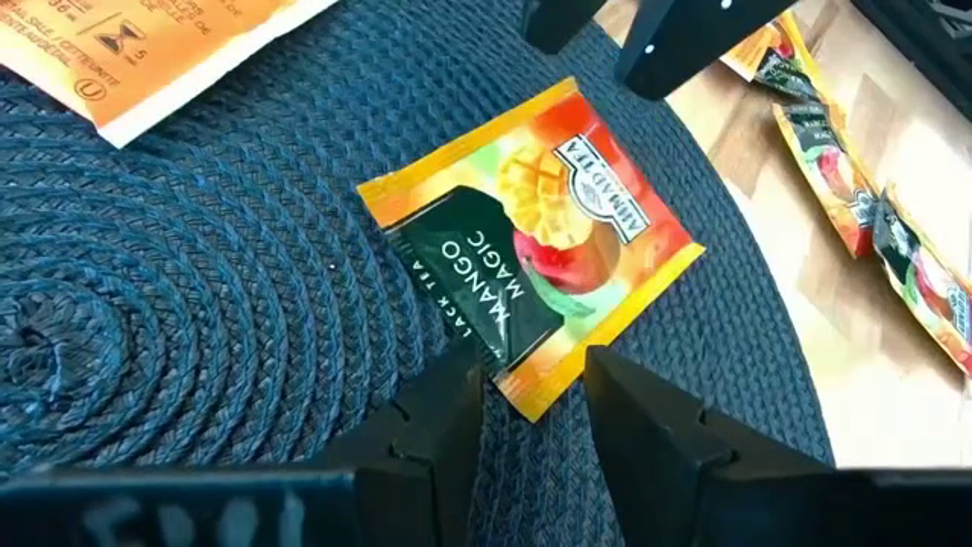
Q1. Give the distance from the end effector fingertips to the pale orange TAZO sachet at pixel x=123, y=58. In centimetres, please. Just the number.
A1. 10.6

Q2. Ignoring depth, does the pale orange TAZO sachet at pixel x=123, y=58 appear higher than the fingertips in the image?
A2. yes

